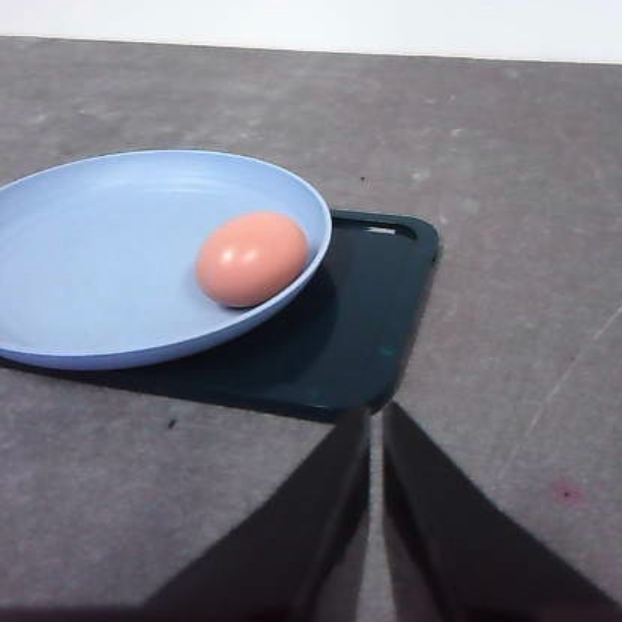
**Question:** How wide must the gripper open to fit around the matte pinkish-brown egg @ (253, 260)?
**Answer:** approx. 5.5 centimeters

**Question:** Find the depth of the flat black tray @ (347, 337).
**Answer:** approx. 32.0 centimeters

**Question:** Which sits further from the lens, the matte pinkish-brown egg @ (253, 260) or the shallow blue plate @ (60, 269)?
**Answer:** the shallow blue plate

